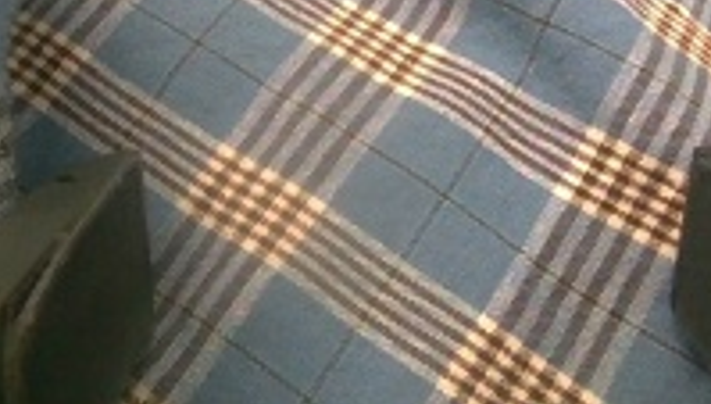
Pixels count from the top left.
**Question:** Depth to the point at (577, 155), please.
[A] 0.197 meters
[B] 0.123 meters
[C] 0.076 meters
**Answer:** B

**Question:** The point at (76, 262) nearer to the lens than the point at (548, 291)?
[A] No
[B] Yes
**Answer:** B

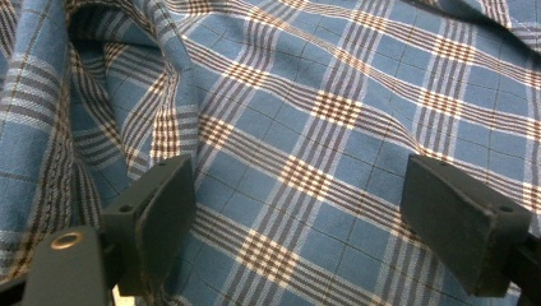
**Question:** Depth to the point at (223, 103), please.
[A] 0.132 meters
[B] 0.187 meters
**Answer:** A

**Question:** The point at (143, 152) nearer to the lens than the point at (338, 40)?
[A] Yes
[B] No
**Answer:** A

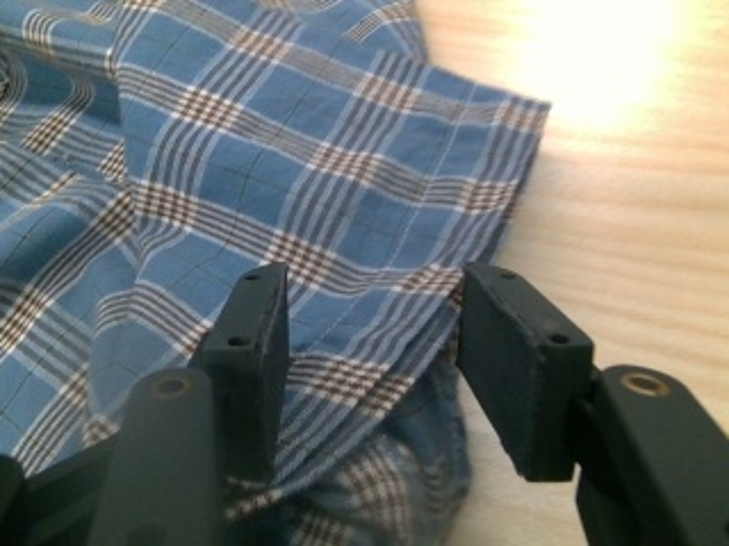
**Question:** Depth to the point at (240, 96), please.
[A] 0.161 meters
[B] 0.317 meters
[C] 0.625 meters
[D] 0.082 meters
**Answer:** A

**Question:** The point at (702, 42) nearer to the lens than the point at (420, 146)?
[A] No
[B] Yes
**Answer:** A

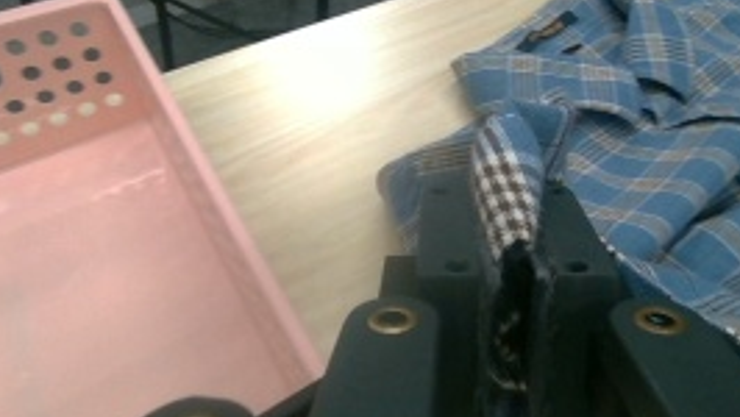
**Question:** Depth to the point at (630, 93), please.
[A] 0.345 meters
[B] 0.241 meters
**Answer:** A

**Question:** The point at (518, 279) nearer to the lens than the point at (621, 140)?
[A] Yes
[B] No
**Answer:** A

